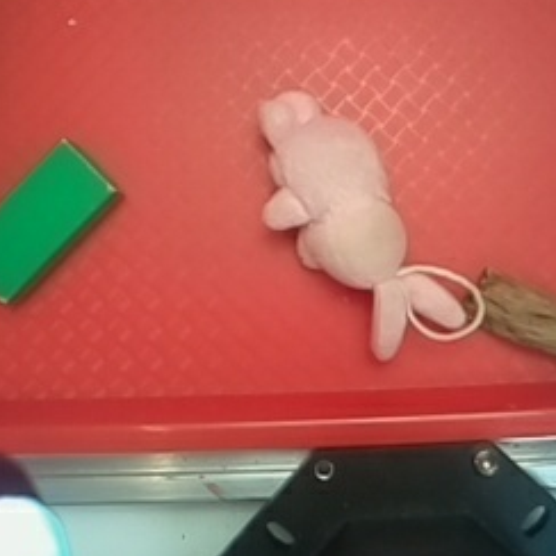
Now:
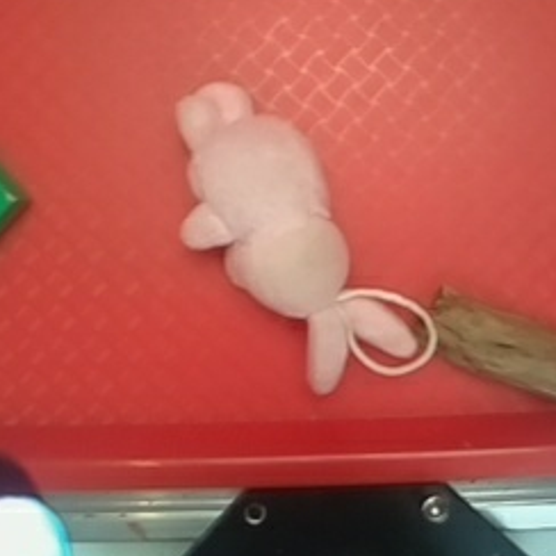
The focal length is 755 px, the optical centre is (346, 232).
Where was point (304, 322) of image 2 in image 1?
[370, 292]
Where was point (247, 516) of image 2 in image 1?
[317, 472]
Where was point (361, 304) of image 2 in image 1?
[417, 278]
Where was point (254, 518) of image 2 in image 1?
[323, 474]
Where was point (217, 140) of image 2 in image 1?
[296, 133]
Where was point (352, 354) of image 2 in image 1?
[410, 323]
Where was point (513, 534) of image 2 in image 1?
[554, 490]
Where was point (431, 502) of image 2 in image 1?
[482, 456]
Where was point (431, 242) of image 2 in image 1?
[475, 230]
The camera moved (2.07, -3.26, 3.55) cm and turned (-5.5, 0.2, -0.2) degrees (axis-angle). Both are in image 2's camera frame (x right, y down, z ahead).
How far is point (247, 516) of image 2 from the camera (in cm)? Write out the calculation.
In image 1: (317, 472)
Lens distortion: small
Corrected for the turn = (317, 472) rotated by (5.5, -0.2, 0.2) degrees = (314, 394)
Parallax in y = 394 - 516 = -122 px
Pixels from centre = 394 - 232 = 162 px
Depth = (focal length * move down - pixels from centre * move ahead) / parallax = (755 * (-3.26) - 162 * 3.55) / (-122) = (-2461.3 - 575.1) / (-122) = -3036.4 / (-122) = 24.9 cm
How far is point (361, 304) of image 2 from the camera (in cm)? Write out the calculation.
In image 1: (417, 278)
Lens distortion: small
Corrected for the turn = (417, 278) rotated by (5.5, -0.2, 0.2) degrees = (414, 206)
Parallax in y = 206 - 304 = -98 px
Pixels from centre = 206 - 232 = -26 px
Depth = (focal length * move down - pixels from centre * move ahead) / parallax = (755 * (-3.26) - (-26) * 3.55) / (-98) = (-2461.3 - (-92.3)) / (-98) = -2369 / (-98) = 24.2 cm
